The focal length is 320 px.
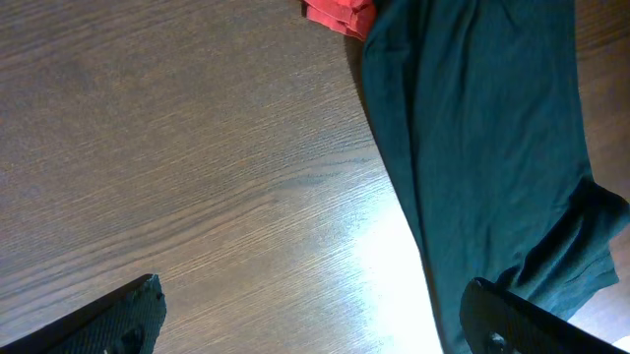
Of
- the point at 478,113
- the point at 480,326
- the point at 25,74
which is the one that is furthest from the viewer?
the point at 478,113

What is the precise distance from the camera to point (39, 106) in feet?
0.799

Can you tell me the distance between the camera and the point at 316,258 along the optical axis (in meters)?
0.311

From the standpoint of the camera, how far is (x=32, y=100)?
0.242 metres

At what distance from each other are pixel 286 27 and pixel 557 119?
0.293 metres

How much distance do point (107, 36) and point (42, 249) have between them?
18.0 cm

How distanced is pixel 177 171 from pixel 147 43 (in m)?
0.105

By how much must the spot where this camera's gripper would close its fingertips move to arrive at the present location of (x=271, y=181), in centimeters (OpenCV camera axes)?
(-3.7, -3.0, 19.5)

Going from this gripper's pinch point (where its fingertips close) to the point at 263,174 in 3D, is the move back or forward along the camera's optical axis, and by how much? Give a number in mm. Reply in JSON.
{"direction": "forward", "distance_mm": 193}

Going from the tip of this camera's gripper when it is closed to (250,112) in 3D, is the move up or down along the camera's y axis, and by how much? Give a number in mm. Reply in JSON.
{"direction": "up", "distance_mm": 90}

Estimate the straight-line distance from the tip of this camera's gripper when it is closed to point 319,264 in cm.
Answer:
22.4

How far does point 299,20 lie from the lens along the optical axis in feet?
0.898

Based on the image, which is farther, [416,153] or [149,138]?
[416,153]

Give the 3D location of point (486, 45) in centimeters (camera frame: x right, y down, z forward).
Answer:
(16.3, -12.1, 29.6)

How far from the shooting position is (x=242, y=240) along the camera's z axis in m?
0.293

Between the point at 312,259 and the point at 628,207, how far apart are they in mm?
333

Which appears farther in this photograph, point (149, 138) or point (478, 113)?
point (478, 113)

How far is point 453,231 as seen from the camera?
1.074ft

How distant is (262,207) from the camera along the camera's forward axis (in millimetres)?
292

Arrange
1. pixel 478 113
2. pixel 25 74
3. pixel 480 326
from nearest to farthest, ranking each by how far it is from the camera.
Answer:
pixel 480 326 < pixel 25 74 < pixel 478 113

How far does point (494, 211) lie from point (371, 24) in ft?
0.741

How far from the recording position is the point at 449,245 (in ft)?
1.080

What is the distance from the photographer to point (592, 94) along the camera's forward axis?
349 mm

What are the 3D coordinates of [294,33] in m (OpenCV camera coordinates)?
(-0.015, -0.122, 0.274)

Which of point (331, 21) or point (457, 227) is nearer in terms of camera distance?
point (331, 21)

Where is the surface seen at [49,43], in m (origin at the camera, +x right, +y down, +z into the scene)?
(-0.198, -0.100, 0.239)

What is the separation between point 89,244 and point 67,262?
0.023 meters
